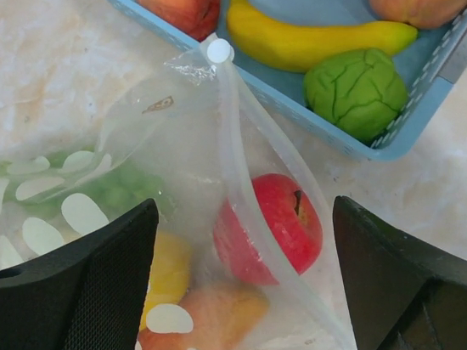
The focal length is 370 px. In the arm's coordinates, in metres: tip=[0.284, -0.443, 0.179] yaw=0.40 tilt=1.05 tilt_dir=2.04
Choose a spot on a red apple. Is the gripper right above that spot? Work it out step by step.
Red apple: at (287, 209)
Spot straight below the gripper: (270, 215)
Gap right in the picture ≈ 0.015 m
Gap up in the picture ≈ 0.002 m
Picture right, in the arm's axes = (cos(yaw), sin(yaw)) = (cos(0.40), sin(0.40)) = (0.921, 0.389)
Picture up, in the arm's axes = (-sin(yaw), cos(yaw)) = (-0.389, 0.921)
Move = gap right × picture right + gap up × picture up = 0.015 × (0.921, 0.389) + 0.002 × (-0.389, 0.921) = (0.013, 0.008) m
New position = tip + move = (0.284, -0.443) + (0.013, 0.008) = (0.297, -0.435) m
Distance to move = √(0.013² + 0.008²) = 0.015 m
Lined up (within 0.02 m)? 0.015 < 0.02, so yes
